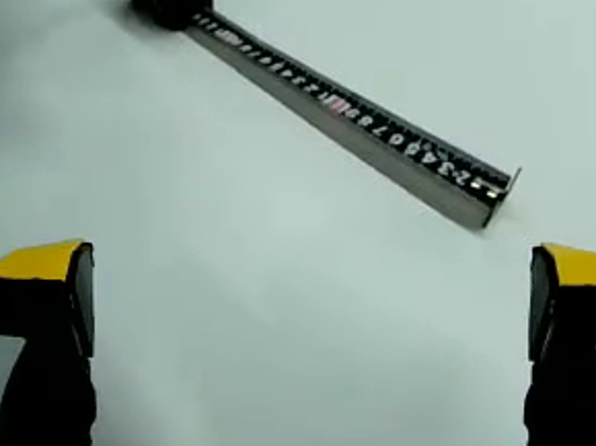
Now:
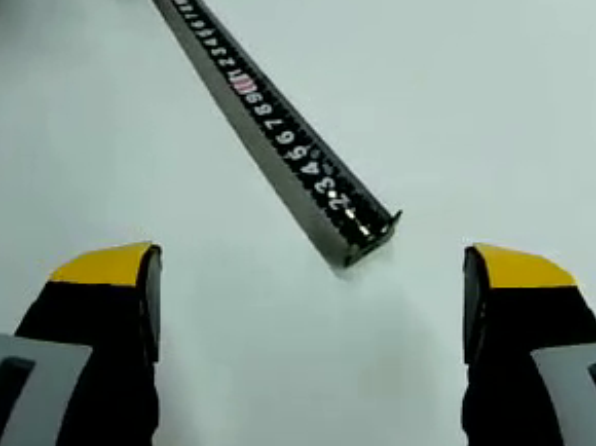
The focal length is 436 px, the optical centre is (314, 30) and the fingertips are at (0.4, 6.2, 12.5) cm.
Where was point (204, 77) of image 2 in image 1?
[294, 107]
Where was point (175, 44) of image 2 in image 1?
[246, 83]
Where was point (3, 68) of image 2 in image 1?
[42, 130]
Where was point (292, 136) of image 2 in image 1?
[402, 138]
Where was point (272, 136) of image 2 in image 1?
[385, 142]
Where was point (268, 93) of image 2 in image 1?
[363, 107]
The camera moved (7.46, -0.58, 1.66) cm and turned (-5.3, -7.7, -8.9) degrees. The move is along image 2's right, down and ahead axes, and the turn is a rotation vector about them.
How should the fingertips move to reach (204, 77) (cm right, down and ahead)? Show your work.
In image 1: (294, 107)
Lens distortion: small
Corrected for the turn = (294, 107) rotated by (5.3, 7.7, 8.9) degrees = (344, 67)
Disparity in x = 344 − 204 = 140 px
Pixels from centre = 344 − 314 = 30 px
Depth = (focal length × move right − pixels from centre × move ahead) ÷ disparity = (436 × 7.46 − 30 × 1.66) ÷ 140 = (3252.56 − 49.8) ÷ 140 = 3202.76 ÷ 140 = 22.9 cm
Right of the camera ≈ -6.0 cm
Down from the camera ≈ 2.5 cm
Offset = (right, down, depth) − fingertips = (-6.0, 2.5, 22.9) − (0.4, 6.2, 12.5) = (-6.4, -3.7, 10.4) cm
Would the fingertips close on that exact spot? no
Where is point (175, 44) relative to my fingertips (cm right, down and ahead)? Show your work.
In image 1: (246, 83)
Lens distortion: small
Corrected for the turn = (246, 83) rotated by (5.3, 7.7, 8.9) degrees = (301, 36)
Disparity in x = 301 − 175 = 126 px
Pixels from centre = 301 − 314 = -13 px
Depth = (focal length × move right − pixels from centre × move ahead) ÷ disparity = (436 × 7.46 − (-13) × 1.66) ÷ 126 = (3252.56 − (-21.58)) ÷ 126 = 3274.14 ÷ 126 = 26.0 cm
Right of the camera ≈ -8.6 cm
Down from the camera ≈ 0.8 cm
Offset = (right, down, depth) − fingertips = (-8.6, 0.8, 26.0) − (0.4, 6.2, 12.5) = (-9.0, -5.4, 13.5) cm
Would the fingertips close on that exact spot? no
